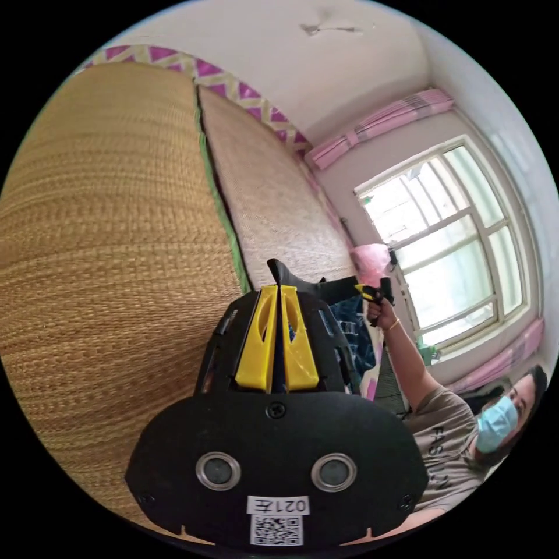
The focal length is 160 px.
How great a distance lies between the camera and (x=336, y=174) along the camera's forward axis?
5.409ft

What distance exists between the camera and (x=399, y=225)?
149.2 centimetres

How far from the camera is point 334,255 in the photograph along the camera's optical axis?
787 millimetres

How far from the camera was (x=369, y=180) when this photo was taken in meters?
1.47

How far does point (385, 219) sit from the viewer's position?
61.58 inches

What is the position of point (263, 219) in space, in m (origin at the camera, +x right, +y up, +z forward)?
(-0.043, 0.158, 0.375)

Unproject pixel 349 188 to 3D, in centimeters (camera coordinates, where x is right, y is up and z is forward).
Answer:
(79.4, 112.2, 160.8)

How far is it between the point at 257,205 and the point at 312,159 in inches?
71.41

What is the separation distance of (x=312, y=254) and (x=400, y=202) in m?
1.75

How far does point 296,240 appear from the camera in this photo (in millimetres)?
486

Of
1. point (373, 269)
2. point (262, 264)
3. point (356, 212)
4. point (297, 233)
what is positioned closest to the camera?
point (262, 264)

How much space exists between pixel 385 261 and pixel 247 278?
128.8 centimetres

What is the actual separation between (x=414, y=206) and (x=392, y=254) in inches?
25.95

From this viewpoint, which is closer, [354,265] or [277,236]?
[277,236]

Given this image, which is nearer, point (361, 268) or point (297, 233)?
point (297, 233)

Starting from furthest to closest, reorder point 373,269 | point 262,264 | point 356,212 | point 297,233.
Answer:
point 356,212
point 373,269
point 297,233
point 262,264

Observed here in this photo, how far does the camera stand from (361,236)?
1658mm

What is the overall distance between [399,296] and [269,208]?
1.77 metres

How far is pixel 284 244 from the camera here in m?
0.41

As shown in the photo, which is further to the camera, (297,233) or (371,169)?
(371,169)

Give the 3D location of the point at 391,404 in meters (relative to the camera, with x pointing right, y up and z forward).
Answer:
(1.480, -1.612, 1.517)

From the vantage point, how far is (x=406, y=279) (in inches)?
60.66

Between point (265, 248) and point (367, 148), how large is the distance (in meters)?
2.13
